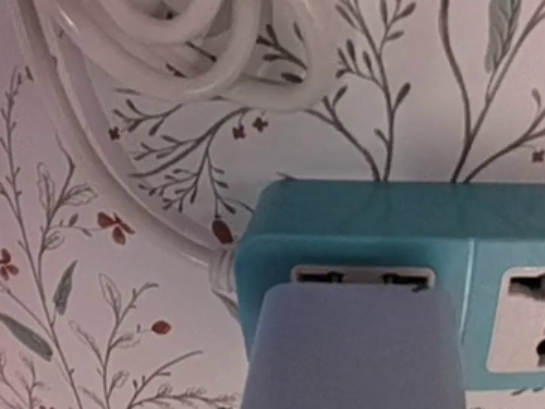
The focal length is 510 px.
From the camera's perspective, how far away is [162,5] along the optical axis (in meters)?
0.13

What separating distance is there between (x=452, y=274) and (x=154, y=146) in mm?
90

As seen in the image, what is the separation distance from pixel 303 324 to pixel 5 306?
15.5 centimetres

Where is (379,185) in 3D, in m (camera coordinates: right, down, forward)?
(0.028, -0.005, 0.134)

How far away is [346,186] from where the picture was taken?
134 mm

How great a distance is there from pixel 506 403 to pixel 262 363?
0.12 metres

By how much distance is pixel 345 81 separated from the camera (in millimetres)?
127

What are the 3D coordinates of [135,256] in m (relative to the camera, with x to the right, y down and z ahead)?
(-0.046, 0.018, 0.166)

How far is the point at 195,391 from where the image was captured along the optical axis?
19.0 centimetres

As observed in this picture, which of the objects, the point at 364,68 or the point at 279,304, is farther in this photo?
the point at 364,68

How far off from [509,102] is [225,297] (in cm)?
10.5

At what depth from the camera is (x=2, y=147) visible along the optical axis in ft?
0.53

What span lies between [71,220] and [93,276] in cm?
2.2

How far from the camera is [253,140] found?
139 millimetres

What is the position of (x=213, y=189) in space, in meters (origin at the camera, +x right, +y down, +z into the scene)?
(-0.017, -0.004, 0.149)

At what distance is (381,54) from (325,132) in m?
0.03

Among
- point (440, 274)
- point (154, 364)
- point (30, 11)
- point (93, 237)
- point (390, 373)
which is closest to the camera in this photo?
point (390, 373)

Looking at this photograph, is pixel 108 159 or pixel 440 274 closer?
pixel 440 274

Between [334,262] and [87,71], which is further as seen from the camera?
[87,71]

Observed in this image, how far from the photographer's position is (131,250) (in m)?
0.17

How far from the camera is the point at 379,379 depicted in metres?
0.09

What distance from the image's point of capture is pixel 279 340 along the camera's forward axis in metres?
0.10

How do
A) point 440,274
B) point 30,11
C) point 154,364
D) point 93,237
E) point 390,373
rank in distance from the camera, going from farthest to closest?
point 154,364
point 93,237
point 30,11
point 440,274
point 390,373
